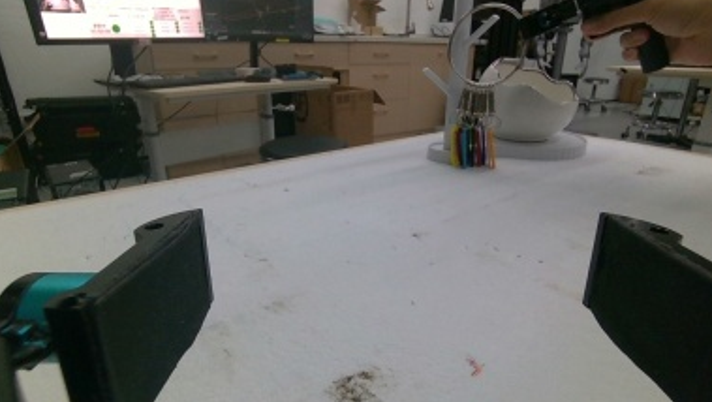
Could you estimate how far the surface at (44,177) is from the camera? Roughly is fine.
About 162 centimetres.

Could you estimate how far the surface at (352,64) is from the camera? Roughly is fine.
About 256 centimetres.

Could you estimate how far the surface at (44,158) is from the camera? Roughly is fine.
About 170 centimetres.

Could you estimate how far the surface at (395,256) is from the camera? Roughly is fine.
About 30 centimetres.

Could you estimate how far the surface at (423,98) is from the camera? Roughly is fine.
About 302 centimetres.

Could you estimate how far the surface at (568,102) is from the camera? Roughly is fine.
About 57 centimetres.

